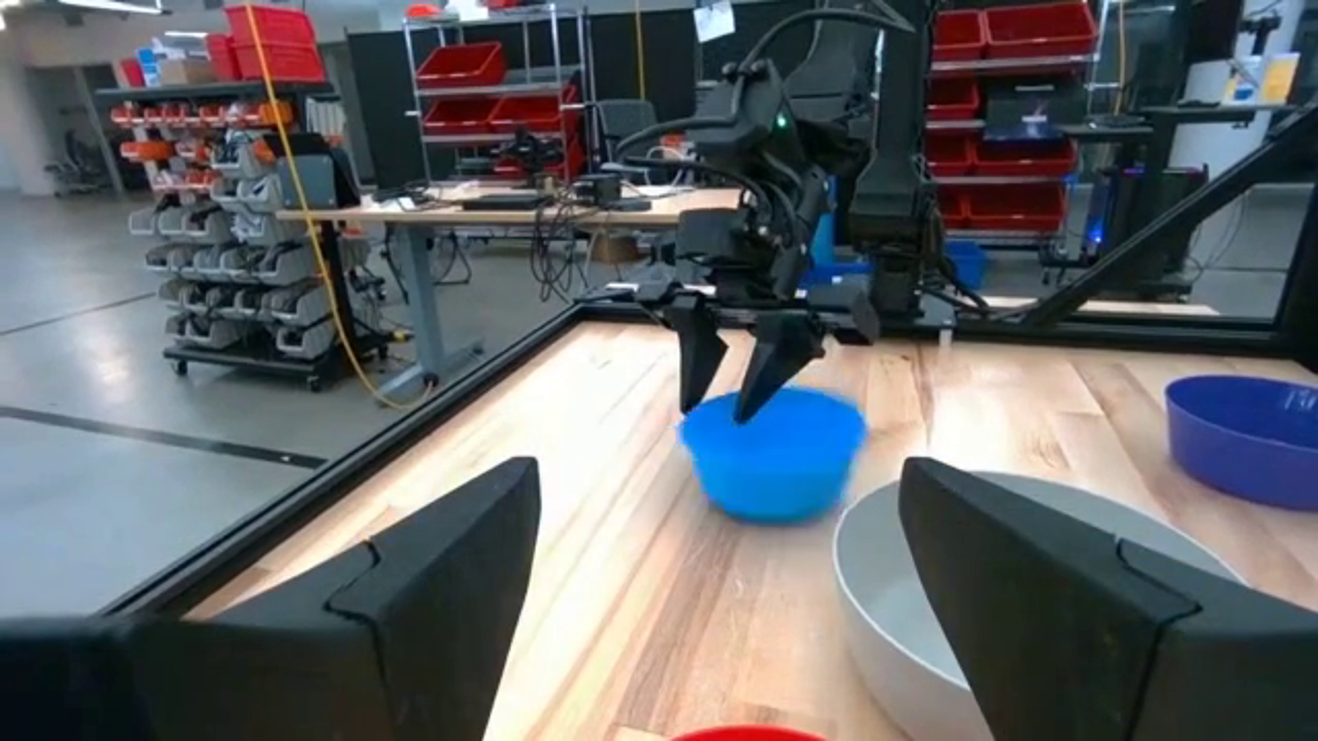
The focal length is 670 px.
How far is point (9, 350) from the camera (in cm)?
352.9
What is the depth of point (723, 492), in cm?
41.6
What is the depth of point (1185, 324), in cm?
68.7
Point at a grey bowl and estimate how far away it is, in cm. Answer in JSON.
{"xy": [903, 657], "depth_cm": 23.9}
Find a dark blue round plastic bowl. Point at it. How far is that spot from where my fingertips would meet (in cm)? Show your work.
Where the fingertips would meet: pixel (726, 493), depth ~ 11.0 cm
Dark blue round plastic bowl: pixel (798, 422), depth ~ 46.5 cm
Forward = object depth - fingertip depth = 46.5 - 11.0 = 35.5 cm
Right of the fingertips ~ 8.3 cm
Down from the fingertips ~ 1.3 cm
Straight-line distance = sqrt(forward**2 + right**2 + down**2) = sqrt(35.5**2 + 8.3**2 + 1.3**2) = 36.5 cm
